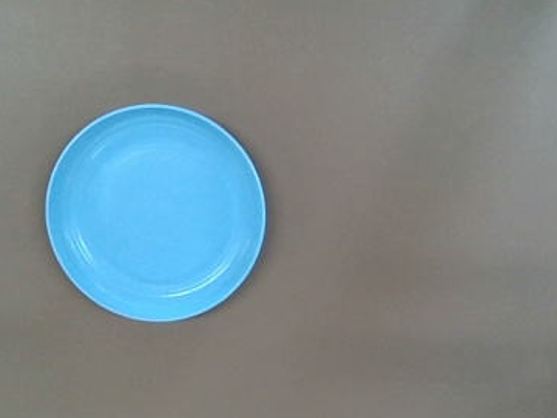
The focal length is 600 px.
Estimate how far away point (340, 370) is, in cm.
58.9
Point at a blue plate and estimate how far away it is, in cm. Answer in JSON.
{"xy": [156, 212], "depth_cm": 55.9}
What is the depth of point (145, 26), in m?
0.533
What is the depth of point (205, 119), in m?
0.527
